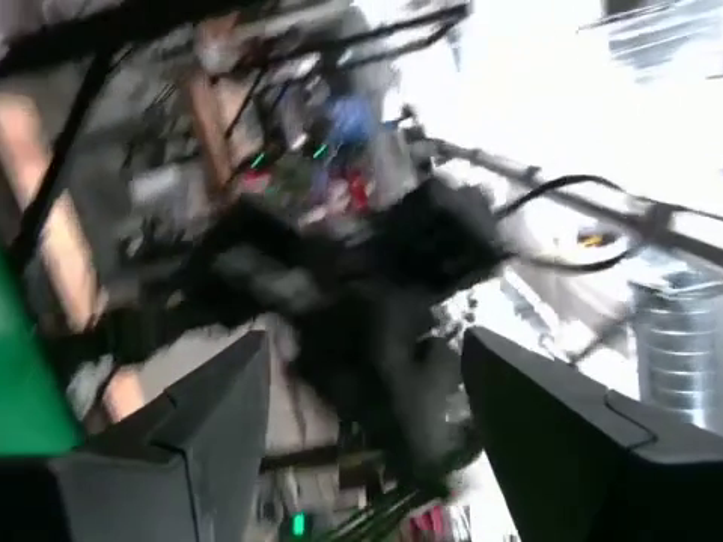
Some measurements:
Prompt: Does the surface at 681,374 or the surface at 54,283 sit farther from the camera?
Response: The surface at 681,374.

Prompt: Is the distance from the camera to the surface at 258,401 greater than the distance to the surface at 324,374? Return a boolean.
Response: False

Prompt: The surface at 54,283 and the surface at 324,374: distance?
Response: 24.0 in.

